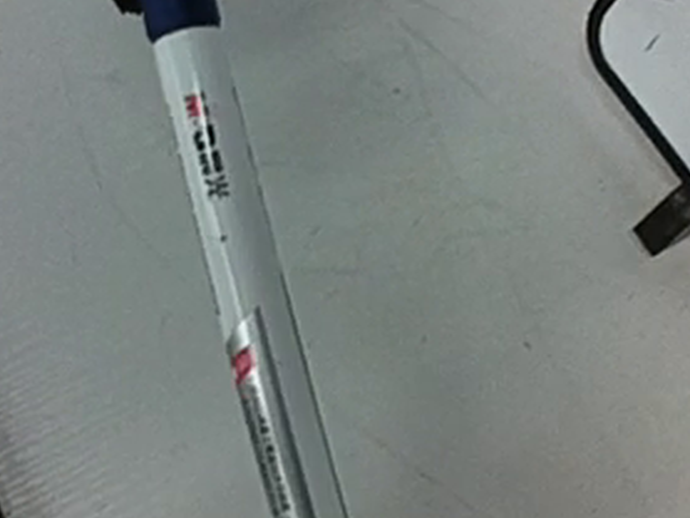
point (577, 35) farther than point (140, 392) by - 6.5 cm
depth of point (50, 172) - 29.7 cm
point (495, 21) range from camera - 33.6 cm
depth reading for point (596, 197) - 31.1 cm
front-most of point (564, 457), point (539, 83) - point (564, 457)
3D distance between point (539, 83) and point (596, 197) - 5.2 cm
